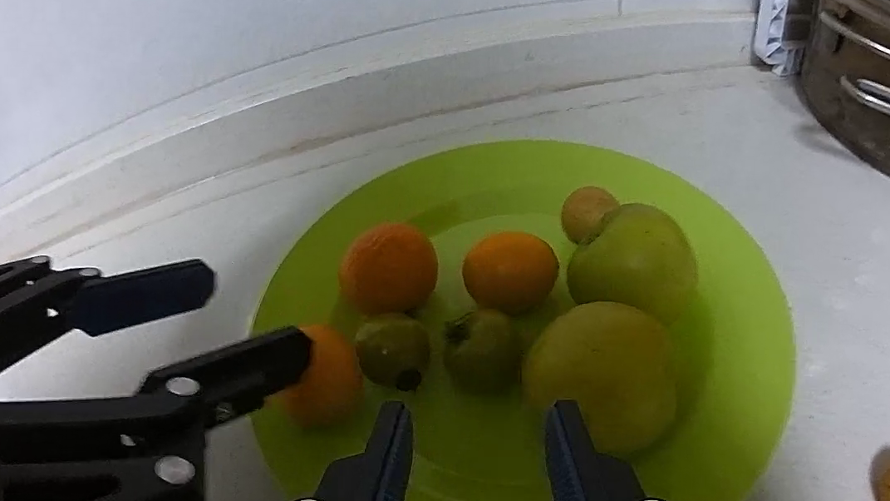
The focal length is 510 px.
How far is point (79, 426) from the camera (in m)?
0.08
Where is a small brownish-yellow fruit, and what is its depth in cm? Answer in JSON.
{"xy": [584, 210], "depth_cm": 22.3}
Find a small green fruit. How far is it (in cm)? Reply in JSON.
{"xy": [390, 341], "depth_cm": 18.3}
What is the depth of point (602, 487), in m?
0.08
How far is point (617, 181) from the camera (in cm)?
24.9
